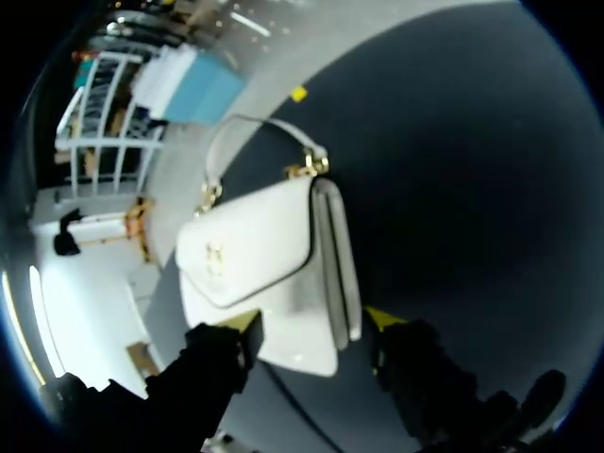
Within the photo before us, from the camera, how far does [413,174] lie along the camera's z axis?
127 mm

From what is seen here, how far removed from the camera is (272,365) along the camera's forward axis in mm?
223

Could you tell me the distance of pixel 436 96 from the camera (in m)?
0.11

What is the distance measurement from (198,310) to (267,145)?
186 mm

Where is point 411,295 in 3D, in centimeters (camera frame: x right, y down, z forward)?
(7.6, 4.7, 13.5)

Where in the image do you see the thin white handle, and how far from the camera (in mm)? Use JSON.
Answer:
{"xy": [255, 133], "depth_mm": 195}

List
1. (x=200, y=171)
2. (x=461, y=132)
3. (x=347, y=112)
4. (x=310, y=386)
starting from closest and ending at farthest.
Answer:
(x=461, y=132)
(x=347, y=112)
(x=310, y=386)
(x=200, y=171)

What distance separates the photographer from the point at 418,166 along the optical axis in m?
0.12

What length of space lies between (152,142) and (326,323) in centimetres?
311.8

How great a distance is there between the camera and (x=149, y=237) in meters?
2.48

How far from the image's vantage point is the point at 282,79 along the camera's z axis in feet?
3.42

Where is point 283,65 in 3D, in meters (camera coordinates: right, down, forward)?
(-0.193, -1.181, 1.027)

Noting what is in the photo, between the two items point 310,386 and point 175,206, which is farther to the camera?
point 175,206

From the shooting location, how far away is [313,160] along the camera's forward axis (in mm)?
150

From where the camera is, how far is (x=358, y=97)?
0.452 feet

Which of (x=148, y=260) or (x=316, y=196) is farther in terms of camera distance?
(x=148, y=260)

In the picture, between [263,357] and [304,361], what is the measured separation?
40 millimetres

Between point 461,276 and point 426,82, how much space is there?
0.15m
